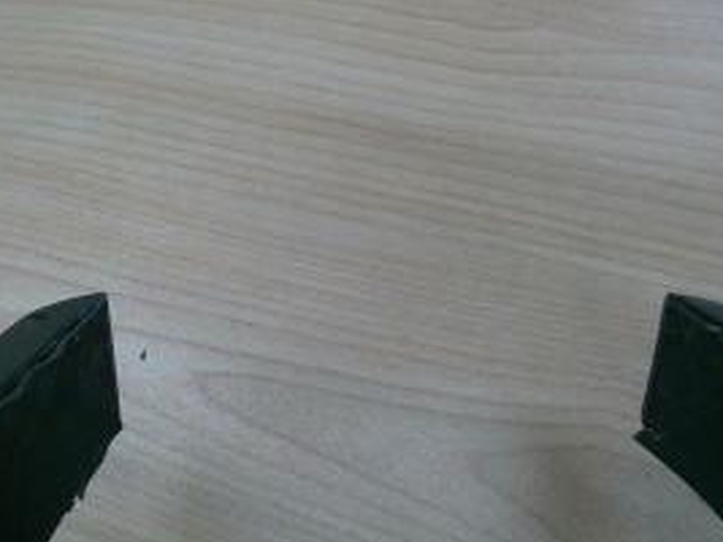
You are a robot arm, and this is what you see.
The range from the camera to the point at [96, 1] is eighteen centimetres.
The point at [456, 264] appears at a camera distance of fourteen centimetres.
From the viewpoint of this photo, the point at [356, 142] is fifteen centimetres away.
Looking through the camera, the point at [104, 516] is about eleven centimetres away.
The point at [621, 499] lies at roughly eleven centimetres from the camera.
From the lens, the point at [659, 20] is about eighteen centimetres away.
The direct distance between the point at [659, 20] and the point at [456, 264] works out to eleven centimetres.
